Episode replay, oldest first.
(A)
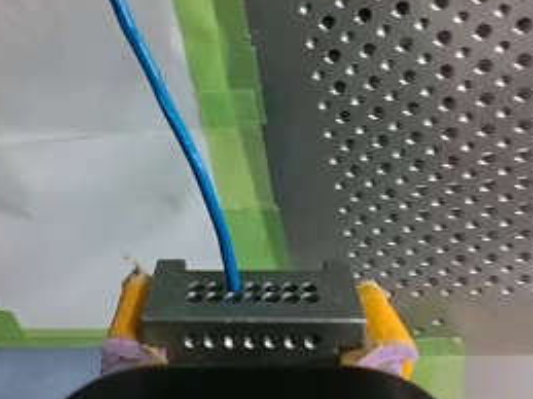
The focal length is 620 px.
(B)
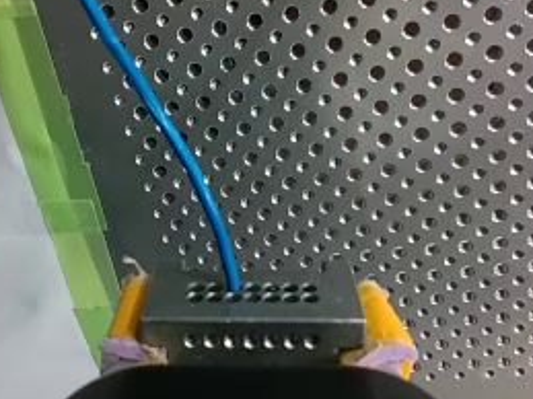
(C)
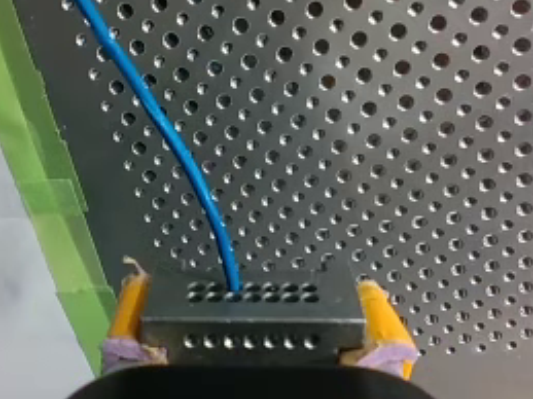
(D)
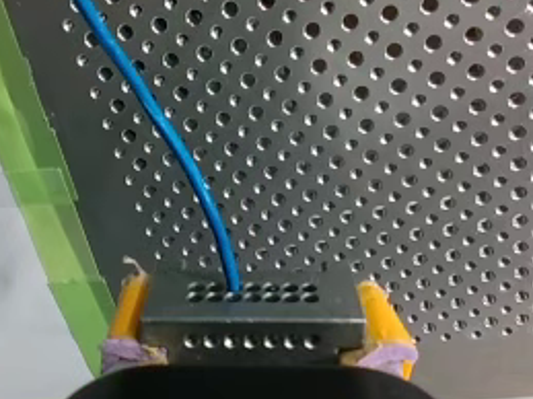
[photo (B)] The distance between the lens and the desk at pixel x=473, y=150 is 360 mm.
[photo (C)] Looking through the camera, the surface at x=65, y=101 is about 368 mm away.
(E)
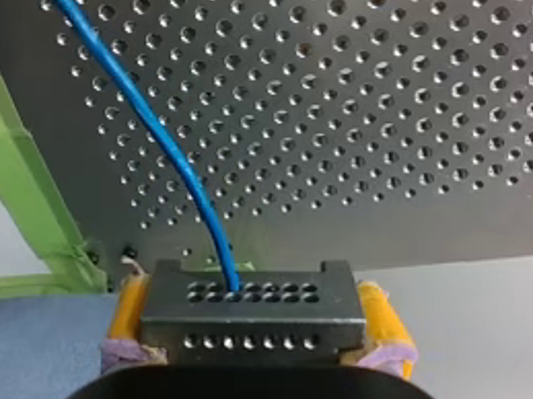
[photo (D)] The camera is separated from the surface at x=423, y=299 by 420 mm.
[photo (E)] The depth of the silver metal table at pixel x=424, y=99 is 358 mm.
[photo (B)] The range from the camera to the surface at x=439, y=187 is 374 mm.
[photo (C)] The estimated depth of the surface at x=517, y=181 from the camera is 370 mm.
